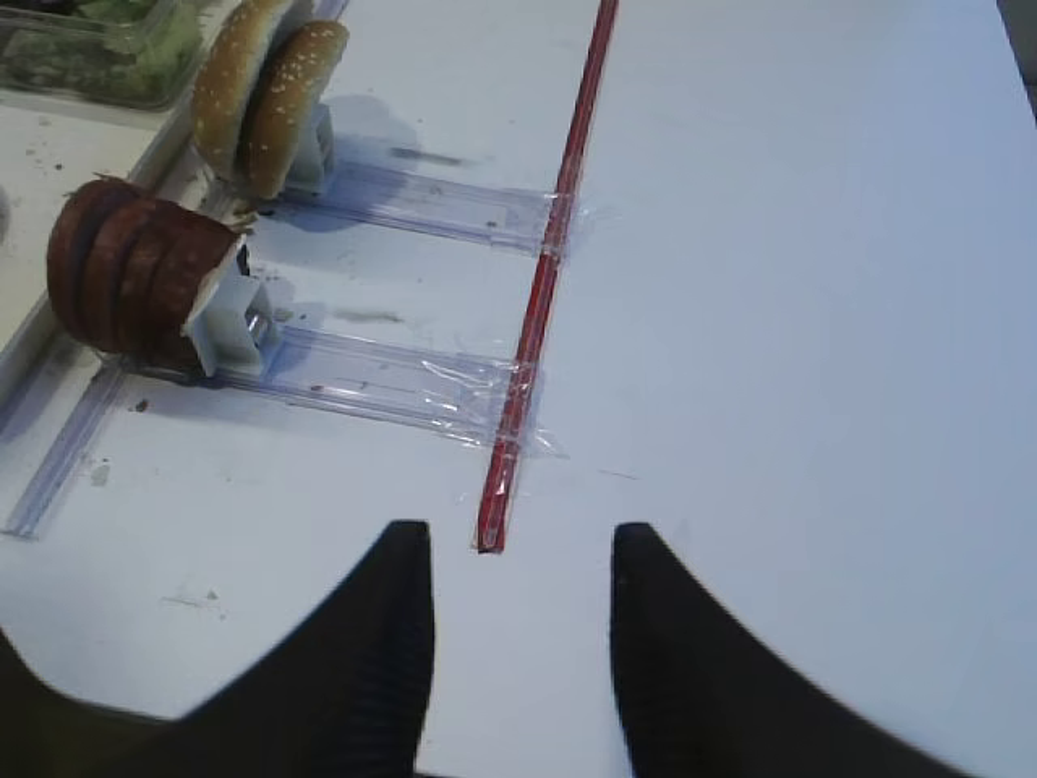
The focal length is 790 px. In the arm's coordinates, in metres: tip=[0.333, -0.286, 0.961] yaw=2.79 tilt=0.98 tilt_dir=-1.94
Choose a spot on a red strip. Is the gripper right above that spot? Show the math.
Red strip: at (506, 454)
Where the gripper would land: (500, 760)
Gap right in the picture ~ 0.000 m
Gap up in the picture ~ 0.112 m
Picture right, in the arm's axes = (cos(yaw), sin(yaw)) = (cos(2.79), sin(2.79)) = (-0.939, 0.344)
Picture up, in the arm's axes = (-sin(yaw), cos(yaw)) = (-0.344, -0.939)
Move = gap right * picture right + gap up * picture up = 0.000 * (-0.939, 0.344) + 0.112 * (-0.344, -0.939) = (-0.039, -0.105) m
Goal = tip + move = (0.333, -0.286) + (-0.039, -0.105) = (0.294, -0.391) m
Distance to move = sqrt((-0.039)**2 + (-0.105)**2) = 0.112 m
Lined up (within 0.02 m)? 0.112 >= 0.02, so no
